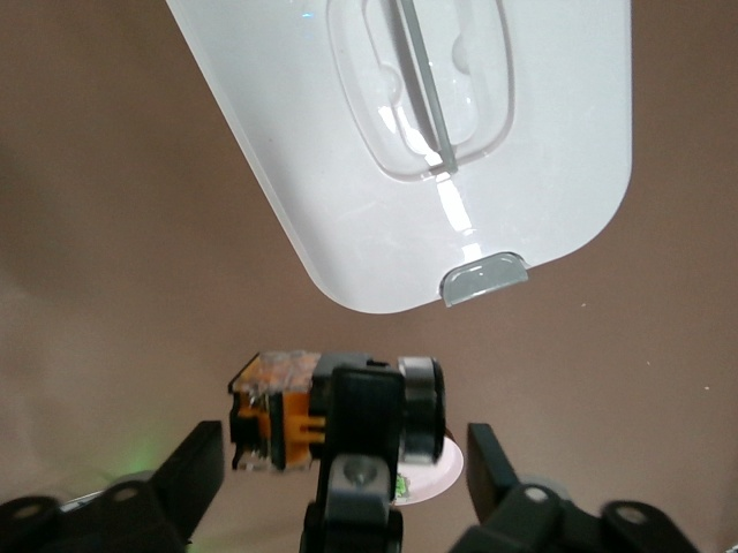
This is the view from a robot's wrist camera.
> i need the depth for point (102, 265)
~467 millimeters
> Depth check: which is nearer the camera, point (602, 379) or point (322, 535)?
point (322, 535)
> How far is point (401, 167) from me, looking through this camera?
~288 millimeters
